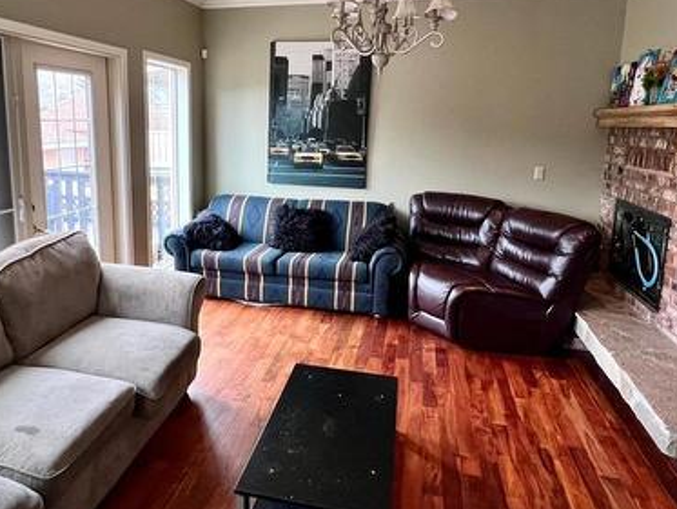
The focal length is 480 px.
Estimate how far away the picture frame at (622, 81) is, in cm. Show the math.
Edge pixels: (625, 62), (617, 107)
Physical size ≈ 34.2 cm
Size in the image = √((625 - 617)² + (107 - 62)²) = 46 px
Depth = focal length · physical size / size in the image = 480 · 34.2 / 46 = 356.9 cm
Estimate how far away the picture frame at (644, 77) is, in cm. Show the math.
Edge pixels: (649, 49), (637, 105)
Physical size ≈ 38.7 cm
Size in the image = √((649 - 637)² + (105 - 49)²) = 57 px
Depth = focal length · physical size / size in the image = 480 · 38.7 / 57 = 325.9 cm
